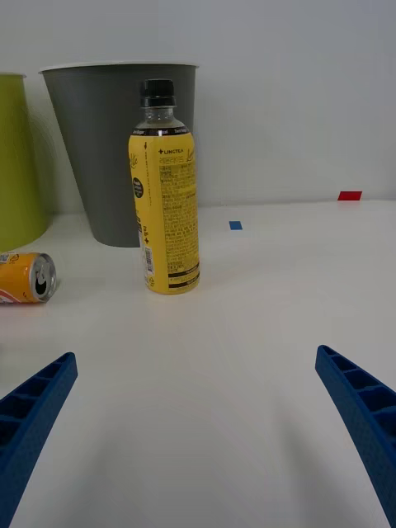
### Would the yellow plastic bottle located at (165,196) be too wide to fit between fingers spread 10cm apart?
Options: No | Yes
No

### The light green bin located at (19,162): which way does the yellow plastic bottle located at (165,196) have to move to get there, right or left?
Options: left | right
left

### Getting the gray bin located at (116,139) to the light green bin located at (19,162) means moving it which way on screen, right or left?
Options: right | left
left

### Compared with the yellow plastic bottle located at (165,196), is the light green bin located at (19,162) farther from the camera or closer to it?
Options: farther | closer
farther

